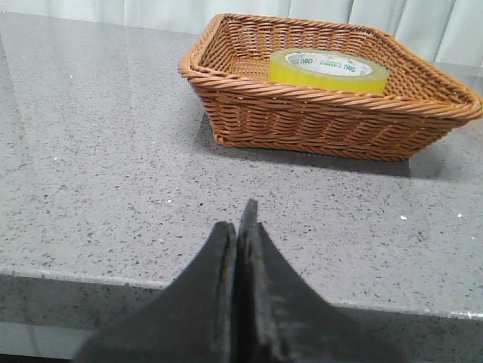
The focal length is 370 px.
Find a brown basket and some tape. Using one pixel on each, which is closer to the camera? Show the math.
Brown basket: pixel (253, 113), depth ≈ 28.2 cm
Tape: pixel (290, 68), depth ≈ 31.8 cm
Compare the depths: 28.2 < 31.8
Closer: brown basket
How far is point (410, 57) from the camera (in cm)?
41.2
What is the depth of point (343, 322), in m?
0.065
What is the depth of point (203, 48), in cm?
34.7
